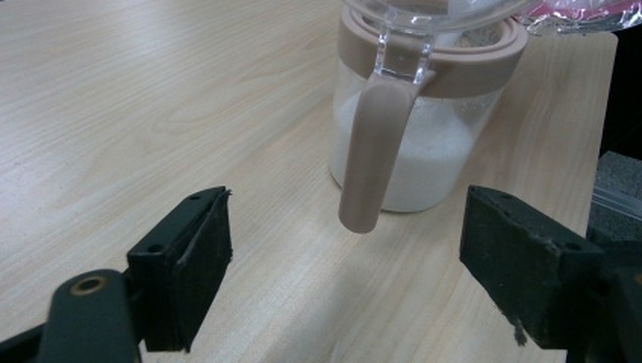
Can you measure the spot at x=58, y=233 to the spot at x=215, y=41?
A: 12 cm
B: 23 cm
C: 44 cm
B
Camera distance of the jar at pixel x=412, y=142?
A: 15 cm
B: 8 cm
A
Compute the depth of the spot at x=58, y=233 in camera coordinates.
A: 16 cm
B: 25 cm
A
which is nearer, the spot at x=55, y=268 or the spot at x=215, y=41
A: the spot at x=215, y=41
B: the spot at x=55, y=268
B
